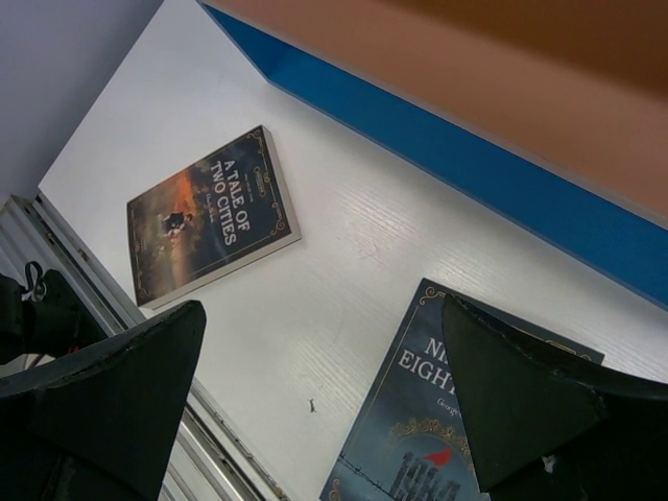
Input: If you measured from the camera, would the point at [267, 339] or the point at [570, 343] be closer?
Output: The point at [570, 343]
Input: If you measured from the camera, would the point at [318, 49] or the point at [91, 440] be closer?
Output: The point at [91, 440]
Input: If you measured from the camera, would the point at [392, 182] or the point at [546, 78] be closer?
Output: The point at [546, 78]
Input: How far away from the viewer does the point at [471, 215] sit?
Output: 36.9 centimeters
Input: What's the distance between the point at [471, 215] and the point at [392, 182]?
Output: 8.3 centimeters
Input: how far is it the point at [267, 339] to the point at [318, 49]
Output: 27.0 centimeters
